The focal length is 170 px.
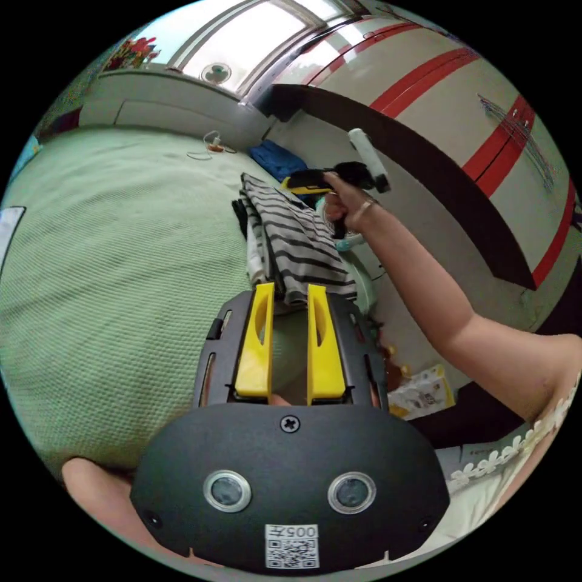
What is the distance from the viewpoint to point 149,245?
0.977 ft

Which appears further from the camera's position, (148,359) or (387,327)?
(387,327)

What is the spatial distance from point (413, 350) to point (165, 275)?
5.071ft

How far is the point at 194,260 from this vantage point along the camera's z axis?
0.353 m

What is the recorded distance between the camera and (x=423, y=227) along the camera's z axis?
0.879 metres

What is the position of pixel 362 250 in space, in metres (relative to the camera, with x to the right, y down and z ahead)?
(0.509, -0.340, 1.189)

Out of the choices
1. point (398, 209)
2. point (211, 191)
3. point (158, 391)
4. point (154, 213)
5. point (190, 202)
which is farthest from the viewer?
point (398, 209)

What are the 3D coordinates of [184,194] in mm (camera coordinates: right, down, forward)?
(-388, -357, 463)

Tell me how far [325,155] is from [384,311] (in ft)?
4.513

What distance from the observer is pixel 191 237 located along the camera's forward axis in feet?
1.257

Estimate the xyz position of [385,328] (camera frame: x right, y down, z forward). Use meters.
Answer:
(0.728, 0.257, 1.233)

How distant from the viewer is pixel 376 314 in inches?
49.44

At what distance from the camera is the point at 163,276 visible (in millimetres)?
289

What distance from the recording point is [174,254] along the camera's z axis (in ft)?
1.079

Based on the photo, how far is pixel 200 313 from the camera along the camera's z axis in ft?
0.986

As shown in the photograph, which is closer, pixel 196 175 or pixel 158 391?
pixel 158 391

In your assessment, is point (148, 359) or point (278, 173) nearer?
point (148, 359)

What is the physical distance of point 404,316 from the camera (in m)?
1.119

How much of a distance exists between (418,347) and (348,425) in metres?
1.461

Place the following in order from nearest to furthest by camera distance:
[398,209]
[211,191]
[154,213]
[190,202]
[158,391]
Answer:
[158,391]
[154,213]
[190,202]
[211,191]
[398,209]

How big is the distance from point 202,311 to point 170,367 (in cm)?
12.3

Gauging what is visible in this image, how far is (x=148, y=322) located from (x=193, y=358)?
10.4cm

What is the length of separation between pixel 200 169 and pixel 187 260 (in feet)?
2.268
